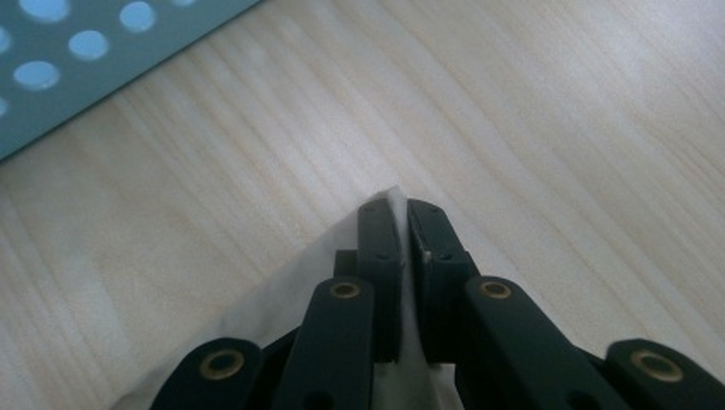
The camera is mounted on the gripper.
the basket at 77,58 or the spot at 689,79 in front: basket at 77,58
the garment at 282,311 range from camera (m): 0.09
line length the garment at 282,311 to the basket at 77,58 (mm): 89
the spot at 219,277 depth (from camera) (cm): 11
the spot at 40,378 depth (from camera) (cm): 10
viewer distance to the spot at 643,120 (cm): 13
